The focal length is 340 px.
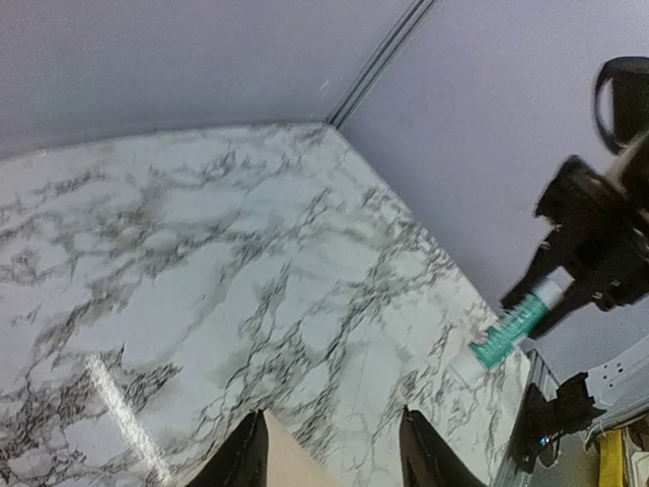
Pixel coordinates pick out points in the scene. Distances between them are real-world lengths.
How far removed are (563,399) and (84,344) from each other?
2.138 ft

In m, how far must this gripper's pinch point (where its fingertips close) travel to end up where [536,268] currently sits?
0.140

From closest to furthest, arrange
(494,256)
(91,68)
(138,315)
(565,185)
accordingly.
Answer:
(565,185) < (138,315) < (91,68) < (494,256)

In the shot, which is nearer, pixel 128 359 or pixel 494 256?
pixel 128 359

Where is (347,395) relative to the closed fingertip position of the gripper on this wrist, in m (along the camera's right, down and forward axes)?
(0.017, 0.109, 0.268)

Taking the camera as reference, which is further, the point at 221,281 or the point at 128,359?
the point at 221,281

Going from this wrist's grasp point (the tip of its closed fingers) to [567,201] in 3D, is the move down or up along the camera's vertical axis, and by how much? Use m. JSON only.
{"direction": "up", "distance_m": 0.083}

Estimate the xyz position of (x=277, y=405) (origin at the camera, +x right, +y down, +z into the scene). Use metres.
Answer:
(-0.053, 0.152, 0.312)

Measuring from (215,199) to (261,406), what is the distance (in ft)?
0.877

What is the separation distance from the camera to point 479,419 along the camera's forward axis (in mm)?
442

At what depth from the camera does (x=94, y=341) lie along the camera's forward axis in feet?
0.815

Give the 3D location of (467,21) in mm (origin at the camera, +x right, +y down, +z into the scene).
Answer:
(284, -473, 562)

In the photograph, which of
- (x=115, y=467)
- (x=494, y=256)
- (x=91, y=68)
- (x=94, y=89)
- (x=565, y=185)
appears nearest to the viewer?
(x=565, y=185)

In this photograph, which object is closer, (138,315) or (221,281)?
(138,315)

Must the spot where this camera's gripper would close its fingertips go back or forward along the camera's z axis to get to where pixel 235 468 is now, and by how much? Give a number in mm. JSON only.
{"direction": "back", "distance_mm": 27}

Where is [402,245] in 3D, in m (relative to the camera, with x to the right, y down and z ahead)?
(0.128, -0.010, 0.606)

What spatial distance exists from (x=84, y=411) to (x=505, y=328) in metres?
0.312

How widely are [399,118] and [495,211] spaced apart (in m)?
0.297

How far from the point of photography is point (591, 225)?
0.158 metres

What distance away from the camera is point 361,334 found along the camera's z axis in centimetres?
42.8

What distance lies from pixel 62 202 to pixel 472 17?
77.2 centimetres

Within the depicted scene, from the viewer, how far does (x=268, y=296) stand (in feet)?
1.269

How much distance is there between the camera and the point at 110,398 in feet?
0.751

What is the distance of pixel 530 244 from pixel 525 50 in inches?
15.54

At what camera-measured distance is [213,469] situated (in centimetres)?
6.2

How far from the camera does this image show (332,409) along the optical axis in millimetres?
339

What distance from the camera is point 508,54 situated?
539 mm
